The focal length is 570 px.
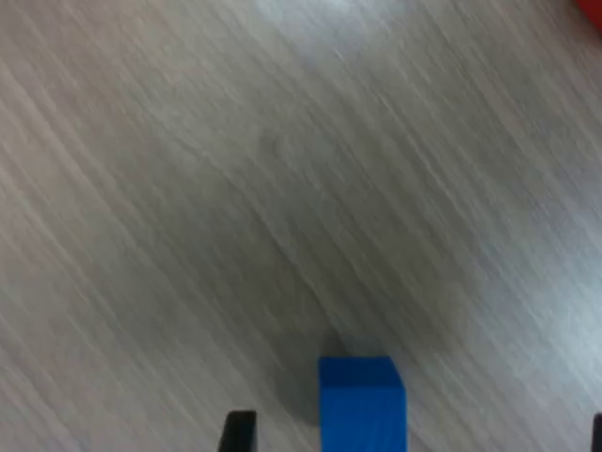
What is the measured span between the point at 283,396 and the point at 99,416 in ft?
0.21

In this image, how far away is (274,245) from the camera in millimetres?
192

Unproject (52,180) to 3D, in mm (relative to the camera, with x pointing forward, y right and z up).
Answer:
(191, -81, 16)

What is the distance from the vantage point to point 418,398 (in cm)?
19.8

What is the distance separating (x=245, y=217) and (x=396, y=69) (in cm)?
6.8

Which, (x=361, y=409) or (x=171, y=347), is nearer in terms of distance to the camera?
(x=361, y=409)

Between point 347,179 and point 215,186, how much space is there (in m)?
0.04

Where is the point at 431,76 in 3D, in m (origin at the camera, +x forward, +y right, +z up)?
(0.185, 0.042, 0.048)

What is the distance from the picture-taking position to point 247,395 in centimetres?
19.8

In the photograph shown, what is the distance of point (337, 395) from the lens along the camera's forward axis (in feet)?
0.56

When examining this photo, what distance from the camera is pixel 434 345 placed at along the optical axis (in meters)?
0.20

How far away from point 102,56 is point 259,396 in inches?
4.88

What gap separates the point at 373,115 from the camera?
7.36 inches

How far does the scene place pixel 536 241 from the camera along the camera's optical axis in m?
0.19

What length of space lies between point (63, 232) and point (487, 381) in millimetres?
151

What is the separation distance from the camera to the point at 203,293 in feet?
0.64

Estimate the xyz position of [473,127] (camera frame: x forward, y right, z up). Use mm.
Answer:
(187, 56, 32)

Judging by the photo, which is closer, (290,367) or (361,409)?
(361,409)

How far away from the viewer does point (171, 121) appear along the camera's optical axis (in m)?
0.19

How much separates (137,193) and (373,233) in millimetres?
79
